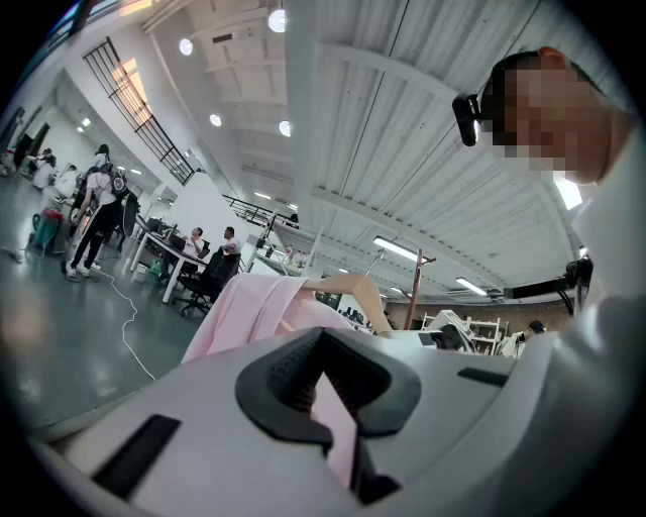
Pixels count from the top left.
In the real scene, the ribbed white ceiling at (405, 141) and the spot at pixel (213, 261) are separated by 314 cm, point to point.
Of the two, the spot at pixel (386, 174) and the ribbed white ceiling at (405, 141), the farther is the spot at pixel (386, 174).
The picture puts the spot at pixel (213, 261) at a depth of 226 cm.
